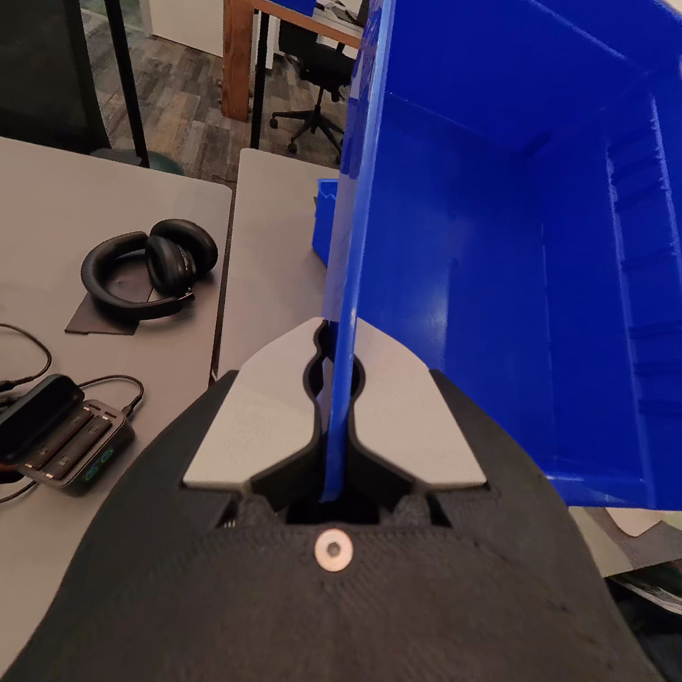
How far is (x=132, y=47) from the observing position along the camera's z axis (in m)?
2.58

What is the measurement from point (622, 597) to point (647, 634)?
1.28 inches

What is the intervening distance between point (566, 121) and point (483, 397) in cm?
22.9

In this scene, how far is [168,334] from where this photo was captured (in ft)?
1.36

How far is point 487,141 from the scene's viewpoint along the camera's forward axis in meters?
0.26

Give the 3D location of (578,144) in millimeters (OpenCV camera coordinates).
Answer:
(187, -155, 245)

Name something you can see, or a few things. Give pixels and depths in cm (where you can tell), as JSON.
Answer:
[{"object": "office chair", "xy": [325, 68]}, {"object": "blue plastic bin", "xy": [500, 256], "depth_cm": 23.9}]

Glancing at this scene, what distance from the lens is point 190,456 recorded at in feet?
0.22

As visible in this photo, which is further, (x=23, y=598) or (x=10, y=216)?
(x=10, y=216)

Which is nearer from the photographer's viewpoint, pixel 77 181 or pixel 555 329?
pixel 555 329

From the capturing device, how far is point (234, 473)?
64 mm

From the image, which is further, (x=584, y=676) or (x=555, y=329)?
(x=555, y=329)

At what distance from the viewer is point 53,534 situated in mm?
265

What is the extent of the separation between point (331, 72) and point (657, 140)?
2.53 m

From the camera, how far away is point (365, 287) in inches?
7.77

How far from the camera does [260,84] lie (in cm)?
161.7

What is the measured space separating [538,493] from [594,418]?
0.19m

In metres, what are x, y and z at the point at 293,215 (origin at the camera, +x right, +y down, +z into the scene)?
(-0.084, -0.217, 0.526)
